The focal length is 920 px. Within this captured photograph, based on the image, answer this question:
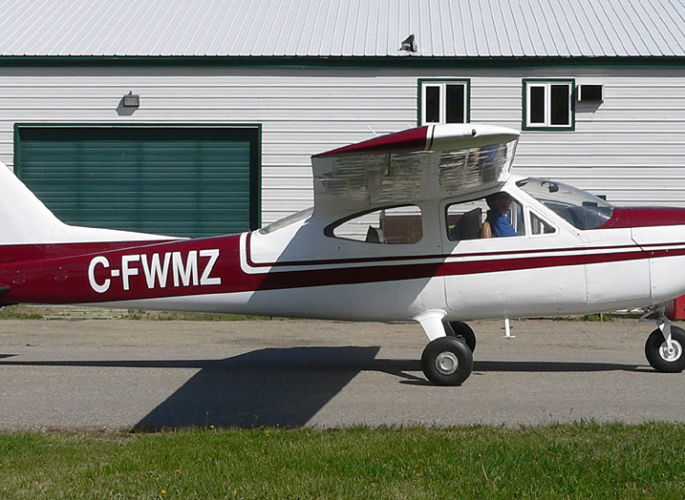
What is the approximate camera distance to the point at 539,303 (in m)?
9.58

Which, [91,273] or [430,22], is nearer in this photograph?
[91,273]

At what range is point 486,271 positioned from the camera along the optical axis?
31.3 feet

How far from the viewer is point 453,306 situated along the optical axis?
9659 mm

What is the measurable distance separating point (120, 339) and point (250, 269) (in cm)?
445

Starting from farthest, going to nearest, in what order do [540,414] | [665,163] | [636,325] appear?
1. [665,163]
2. [636,325]
3. [540,414]

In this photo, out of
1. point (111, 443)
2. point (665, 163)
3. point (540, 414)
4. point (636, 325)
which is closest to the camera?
point (111, 443)

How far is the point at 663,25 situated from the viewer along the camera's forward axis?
20.0m

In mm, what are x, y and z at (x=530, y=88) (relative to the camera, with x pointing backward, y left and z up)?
(-18730, -3816, 3289)

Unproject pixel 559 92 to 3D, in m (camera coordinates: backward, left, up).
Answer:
(-18.75, -4.40, 3.21)

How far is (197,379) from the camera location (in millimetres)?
9744

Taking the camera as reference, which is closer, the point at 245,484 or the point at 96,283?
the point at 245,484

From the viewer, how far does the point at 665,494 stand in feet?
16.7

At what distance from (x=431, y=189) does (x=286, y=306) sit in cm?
200

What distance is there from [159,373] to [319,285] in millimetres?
2076

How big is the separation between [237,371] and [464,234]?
9.78 feet

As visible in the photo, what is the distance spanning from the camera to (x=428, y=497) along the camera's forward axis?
16.6ft

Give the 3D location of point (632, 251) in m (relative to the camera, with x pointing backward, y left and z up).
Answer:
(-9.47, -2.96, -0.01)

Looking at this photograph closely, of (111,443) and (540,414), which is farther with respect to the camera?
(540,414)

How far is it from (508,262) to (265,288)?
2554 mm

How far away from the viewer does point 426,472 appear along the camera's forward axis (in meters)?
5.54

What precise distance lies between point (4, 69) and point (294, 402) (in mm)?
13272

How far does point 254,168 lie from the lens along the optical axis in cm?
1896
